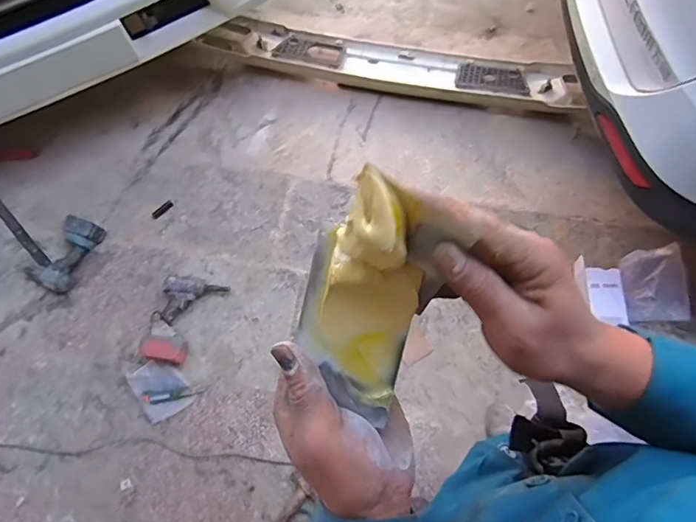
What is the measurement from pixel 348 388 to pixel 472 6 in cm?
213.4

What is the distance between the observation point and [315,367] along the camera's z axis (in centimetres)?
34.3

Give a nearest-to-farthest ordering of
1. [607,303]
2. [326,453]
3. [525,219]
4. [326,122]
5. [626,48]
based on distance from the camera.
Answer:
[326,453] < [626,48] < [607,303] < [525,219] < [326,122]

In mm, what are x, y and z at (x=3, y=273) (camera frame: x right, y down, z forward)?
(-1119, 42, 1699)

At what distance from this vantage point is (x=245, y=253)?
1.645 metres

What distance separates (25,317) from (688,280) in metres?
2.066

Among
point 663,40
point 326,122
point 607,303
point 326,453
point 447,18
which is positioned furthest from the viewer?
point 447,18

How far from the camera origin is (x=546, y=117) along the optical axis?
5.834 feet

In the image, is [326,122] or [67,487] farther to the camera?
[326,122]

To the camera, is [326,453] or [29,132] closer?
[326,453]

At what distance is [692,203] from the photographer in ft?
3.438

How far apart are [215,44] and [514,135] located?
1174mm

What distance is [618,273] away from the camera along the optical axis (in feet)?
4.709

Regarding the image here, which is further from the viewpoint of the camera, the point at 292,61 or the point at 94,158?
the point at 292,61

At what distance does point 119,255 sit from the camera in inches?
66.83

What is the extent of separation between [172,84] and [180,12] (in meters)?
0.488

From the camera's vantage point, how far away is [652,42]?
40.94 inches

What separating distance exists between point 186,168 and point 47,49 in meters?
0.510

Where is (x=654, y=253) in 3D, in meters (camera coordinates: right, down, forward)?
(0.921, -0.021, 1.486)

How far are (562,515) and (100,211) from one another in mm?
1771

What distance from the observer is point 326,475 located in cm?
32.3

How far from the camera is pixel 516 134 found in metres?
1.796

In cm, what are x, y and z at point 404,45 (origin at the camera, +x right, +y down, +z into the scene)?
(21.7, -82.6, 193.5)
